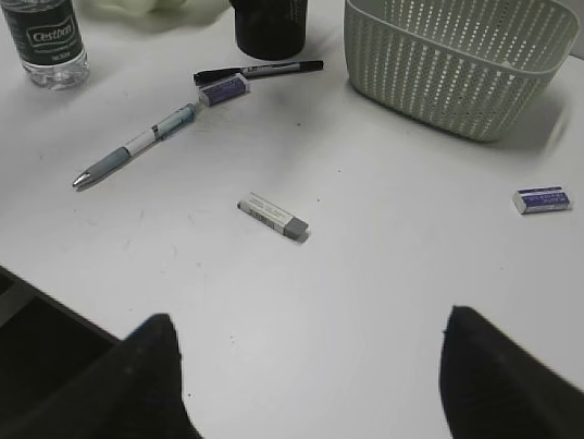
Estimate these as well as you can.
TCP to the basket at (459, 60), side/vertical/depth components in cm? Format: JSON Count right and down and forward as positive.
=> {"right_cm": 12.8, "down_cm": -2.5, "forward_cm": 36.5}
